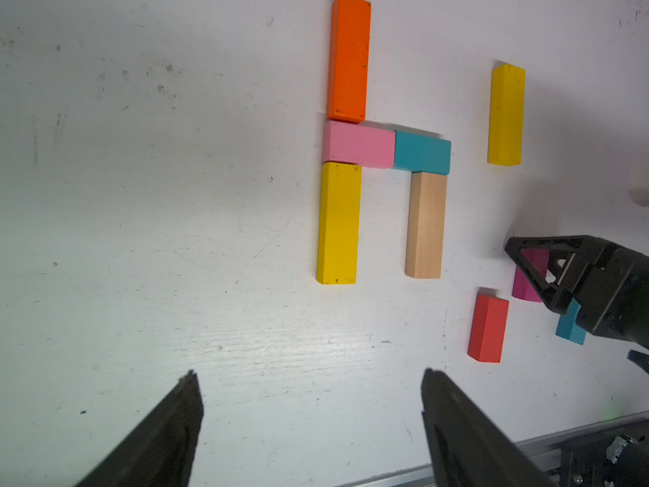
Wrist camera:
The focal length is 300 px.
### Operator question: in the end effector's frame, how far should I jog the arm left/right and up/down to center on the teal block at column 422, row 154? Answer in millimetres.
right 90 mm; up 20 mm

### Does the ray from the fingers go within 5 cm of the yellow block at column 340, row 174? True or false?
true

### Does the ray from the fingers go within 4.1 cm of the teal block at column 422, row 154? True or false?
false

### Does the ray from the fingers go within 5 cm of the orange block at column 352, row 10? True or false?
false

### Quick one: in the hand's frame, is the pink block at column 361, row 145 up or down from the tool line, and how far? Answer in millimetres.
up 32 mm

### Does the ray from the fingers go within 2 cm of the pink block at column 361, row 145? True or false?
false

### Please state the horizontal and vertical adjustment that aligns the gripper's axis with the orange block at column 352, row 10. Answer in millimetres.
right 27 mm; up 121 mm

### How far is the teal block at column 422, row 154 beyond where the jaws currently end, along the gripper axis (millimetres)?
188 mm

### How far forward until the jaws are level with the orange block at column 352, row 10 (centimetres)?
21.1 cm

